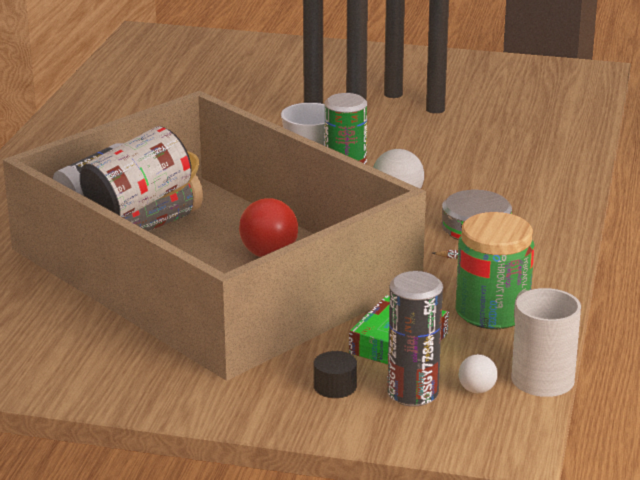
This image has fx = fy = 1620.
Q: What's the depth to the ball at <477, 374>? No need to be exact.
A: 1.7 meters.
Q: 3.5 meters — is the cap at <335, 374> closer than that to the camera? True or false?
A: true
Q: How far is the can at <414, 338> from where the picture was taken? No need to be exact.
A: About 1.6 meters.
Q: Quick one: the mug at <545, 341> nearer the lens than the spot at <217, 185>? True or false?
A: true
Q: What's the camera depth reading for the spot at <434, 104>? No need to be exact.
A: The camera is 2.3 meters from the spot at <434, 104>.
